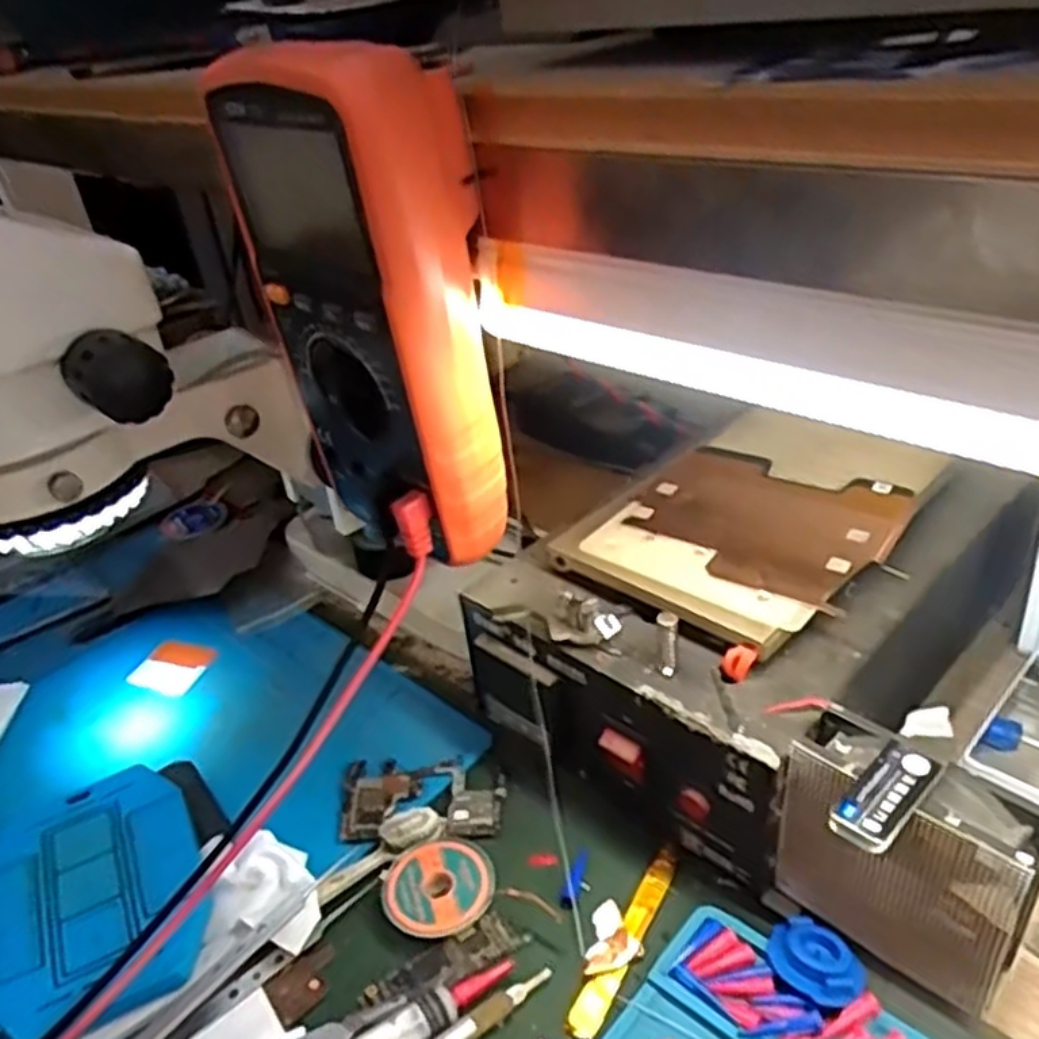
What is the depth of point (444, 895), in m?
0.370
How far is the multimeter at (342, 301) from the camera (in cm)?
31.5
